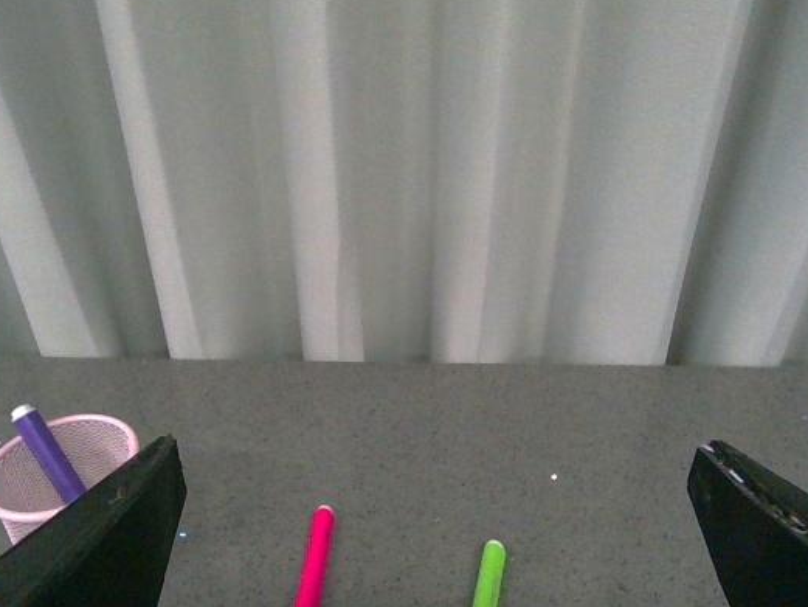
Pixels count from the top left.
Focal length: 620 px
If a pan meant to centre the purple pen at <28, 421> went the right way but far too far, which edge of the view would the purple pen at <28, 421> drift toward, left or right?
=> right
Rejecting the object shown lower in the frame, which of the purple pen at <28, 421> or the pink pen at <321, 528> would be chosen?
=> the purple pen
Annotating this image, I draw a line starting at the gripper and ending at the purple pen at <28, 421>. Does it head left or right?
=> left
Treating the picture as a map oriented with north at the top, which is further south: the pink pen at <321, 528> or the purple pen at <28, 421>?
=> the pink pen
